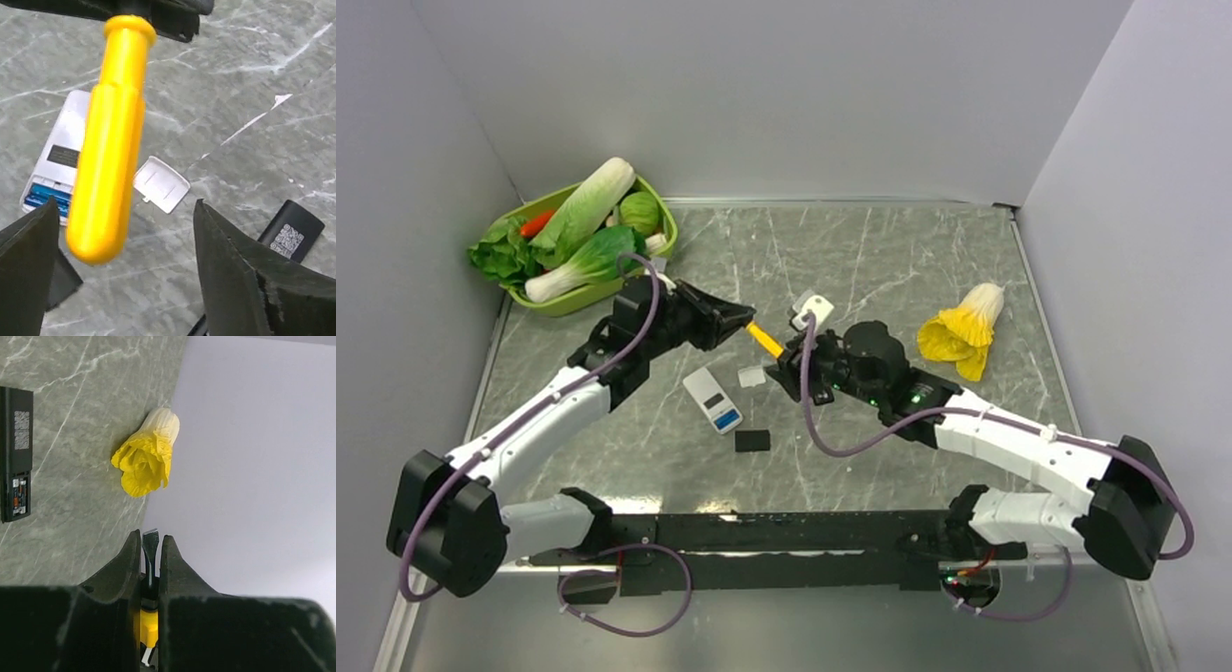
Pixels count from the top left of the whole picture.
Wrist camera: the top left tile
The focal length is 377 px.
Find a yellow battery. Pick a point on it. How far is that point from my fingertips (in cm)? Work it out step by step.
Where the fingertips would meet: at (124, 212), depth: about 14.9 cm
Yellow battery: at (107, 139), depth: about 11.6 cm
Forward = object depth - fingertip depth = 11.6 - 14.9 = -3.3 cm
Right of the fingertips: about -0.4 cm
Down from the fingertips: about -2.7 cm
Distance = sqrt(forward^2 + right^2 + down^2) = sqrt((-3.3)^2 + (-0.4)^2 + (-2.7)^2) = 4.3 cm
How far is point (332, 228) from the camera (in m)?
0.34
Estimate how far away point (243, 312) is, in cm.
7.8
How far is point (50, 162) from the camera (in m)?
0.35
